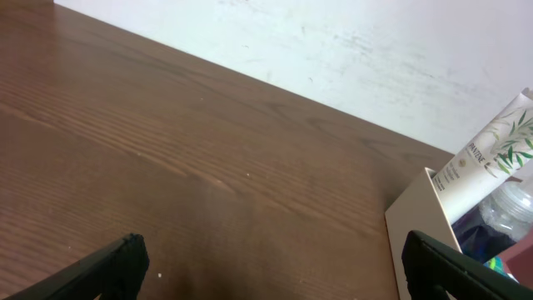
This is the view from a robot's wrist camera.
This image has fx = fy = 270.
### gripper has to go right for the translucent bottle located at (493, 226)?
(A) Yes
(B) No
(A) Yes

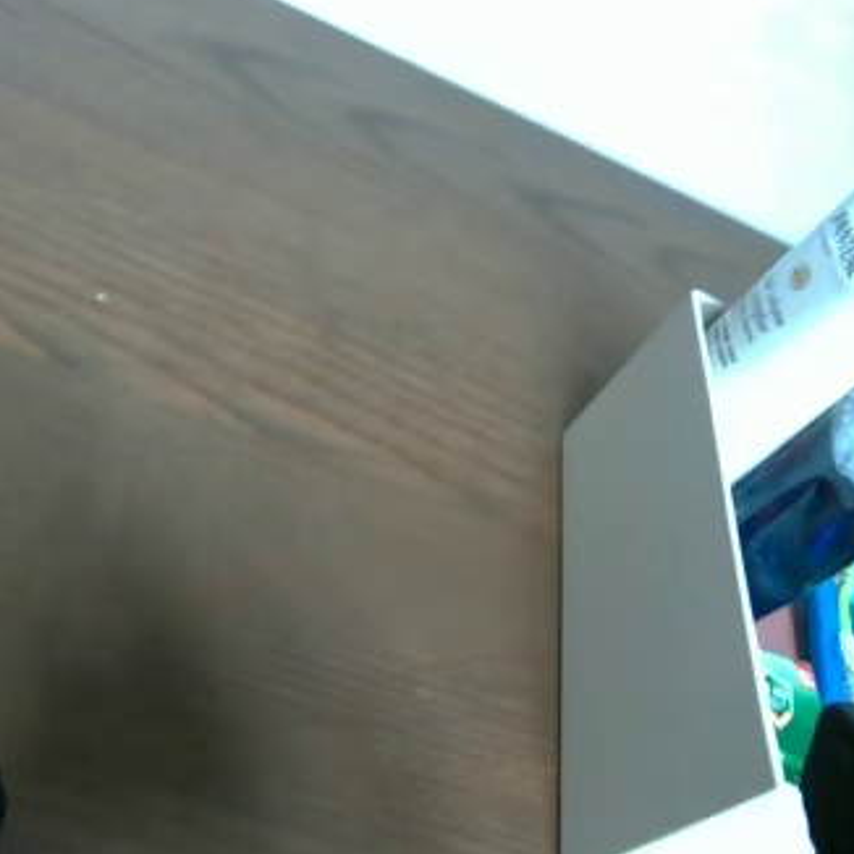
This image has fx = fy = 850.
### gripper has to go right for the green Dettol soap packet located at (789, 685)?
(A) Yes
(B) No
(A) Yes

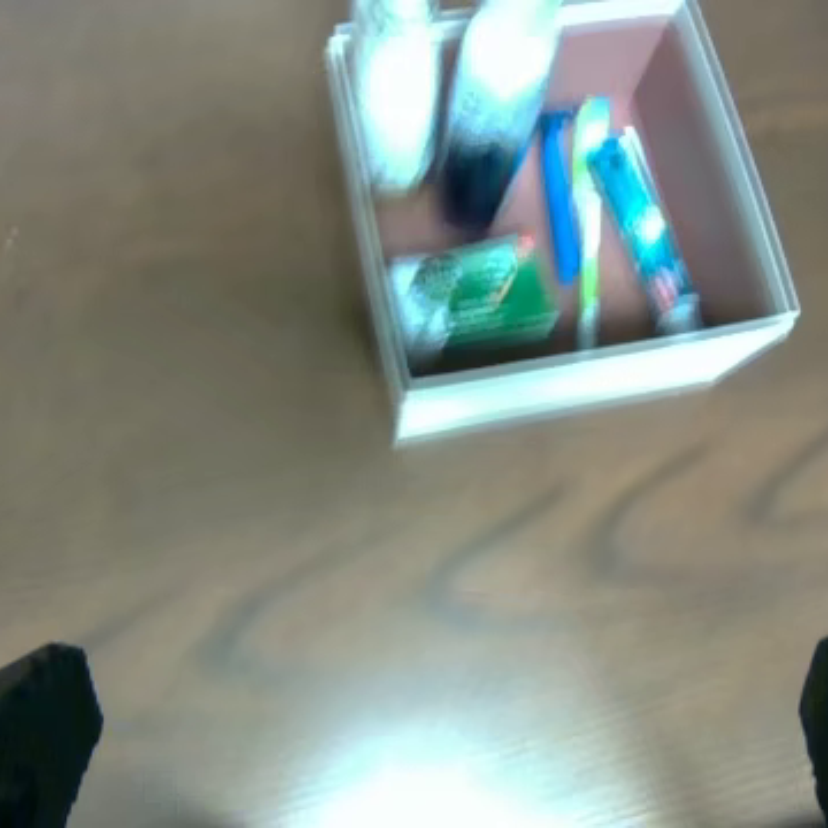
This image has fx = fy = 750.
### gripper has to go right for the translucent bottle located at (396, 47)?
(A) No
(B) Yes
(A) No

